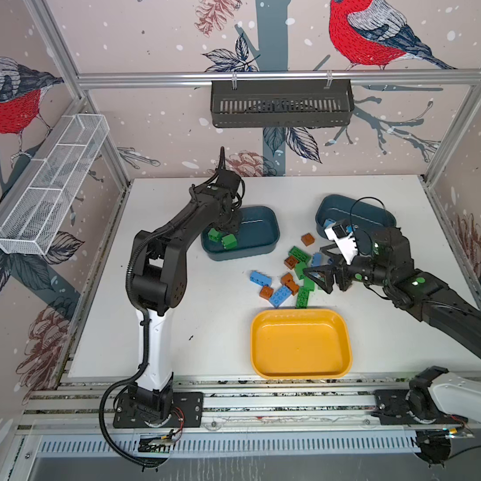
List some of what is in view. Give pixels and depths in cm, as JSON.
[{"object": "white wire mesh shelf", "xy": [61, 171], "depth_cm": 84.1}, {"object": "yellow plastic tray", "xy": [287, 343], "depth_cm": 84.5}, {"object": "black hanging wire basket", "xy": [240, 103], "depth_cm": 110.1}]
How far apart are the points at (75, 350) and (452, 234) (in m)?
1.237
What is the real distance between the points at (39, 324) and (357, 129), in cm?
112.3
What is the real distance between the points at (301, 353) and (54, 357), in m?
0.662
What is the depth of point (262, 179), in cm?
126.7
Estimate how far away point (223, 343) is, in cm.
86.1
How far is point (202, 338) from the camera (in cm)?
85.5
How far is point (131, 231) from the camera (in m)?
1.102
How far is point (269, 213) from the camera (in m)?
1.070
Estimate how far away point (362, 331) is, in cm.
87.6
